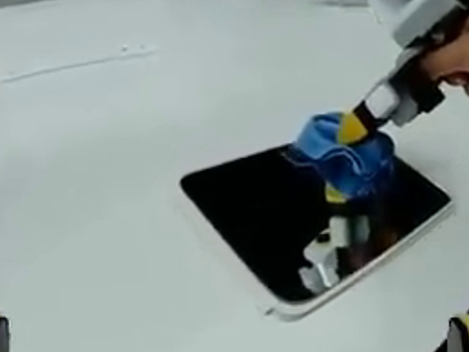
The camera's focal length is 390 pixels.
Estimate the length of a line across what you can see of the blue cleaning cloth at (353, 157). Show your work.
True span: about 10.0 cm
Endpoints: (304, 126), (388, 180)
Span in pixels = sqrt((388 - 304)^2 + (180 - 126)^2) = 100 px
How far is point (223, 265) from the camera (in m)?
0.275
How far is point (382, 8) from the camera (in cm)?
28.8
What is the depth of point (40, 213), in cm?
30.3
